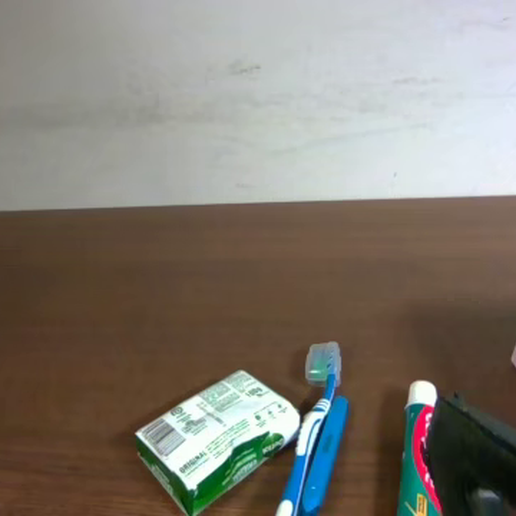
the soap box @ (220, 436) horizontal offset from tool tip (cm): 0.8 right
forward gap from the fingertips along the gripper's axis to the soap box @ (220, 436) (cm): 11.8
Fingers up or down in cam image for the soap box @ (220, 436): down
